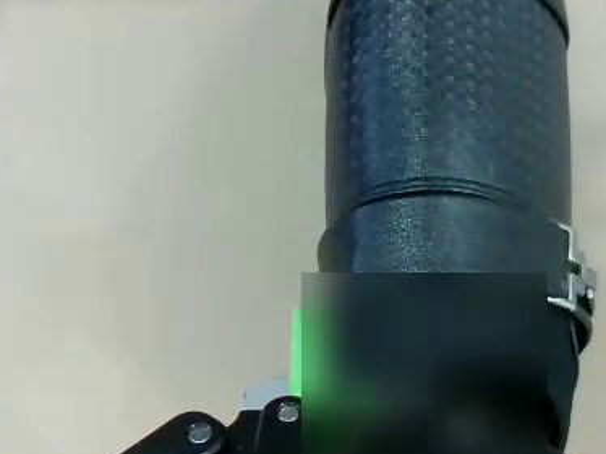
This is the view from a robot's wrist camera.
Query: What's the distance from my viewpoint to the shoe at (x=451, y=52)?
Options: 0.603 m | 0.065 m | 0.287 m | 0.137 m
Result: 0.137 m
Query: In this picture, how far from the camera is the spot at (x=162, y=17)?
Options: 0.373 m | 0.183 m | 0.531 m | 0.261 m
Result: 0.261 m
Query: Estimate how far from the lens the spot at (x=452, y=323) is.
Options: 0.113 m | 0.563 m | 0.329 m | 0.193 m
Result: 0.113 m
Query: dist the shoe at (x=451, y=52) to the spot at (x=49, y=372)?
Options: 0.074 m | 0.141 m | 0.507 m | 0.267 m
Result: 0.267 m
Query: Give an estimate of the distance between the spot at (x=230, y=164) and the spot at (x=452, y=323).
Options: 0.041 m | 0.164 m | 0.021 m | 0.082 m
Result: 0.164 m
